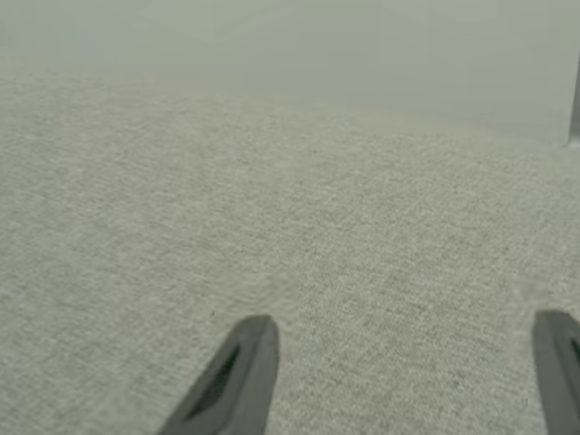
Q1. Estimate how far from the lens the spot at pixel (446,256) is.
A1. Somewhere near 197 millimeters.

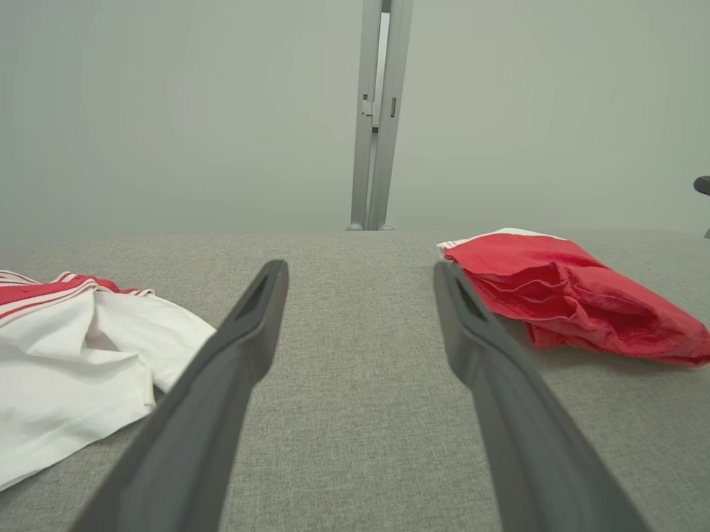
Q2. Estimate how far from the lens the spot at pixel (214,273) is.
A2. Somewhere near 354 millimeters.

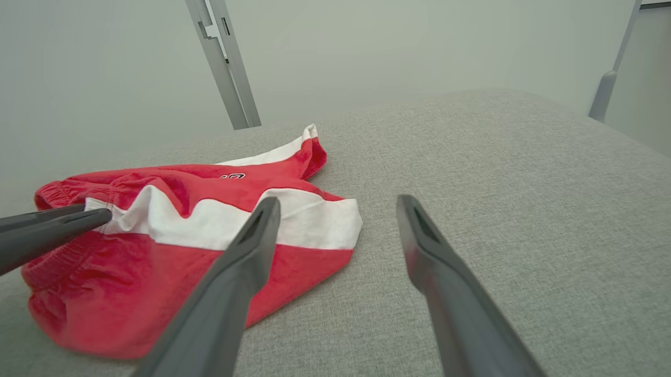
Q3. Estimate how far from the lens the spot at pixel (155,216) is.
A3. Somewhere near 184 millimeters.

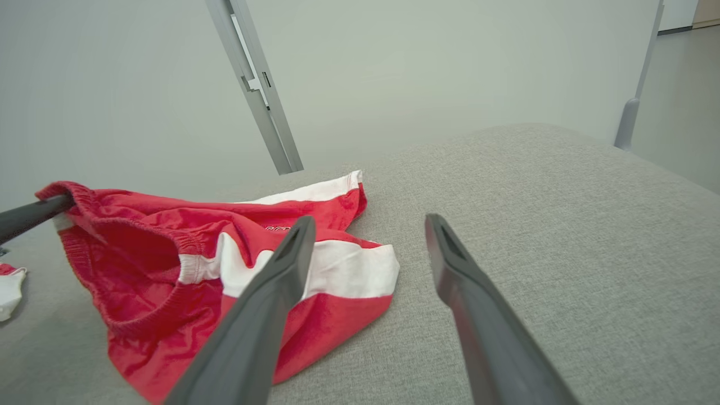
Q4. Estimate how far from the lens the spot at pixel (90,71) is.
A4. Somewhere near 613 millimeters.

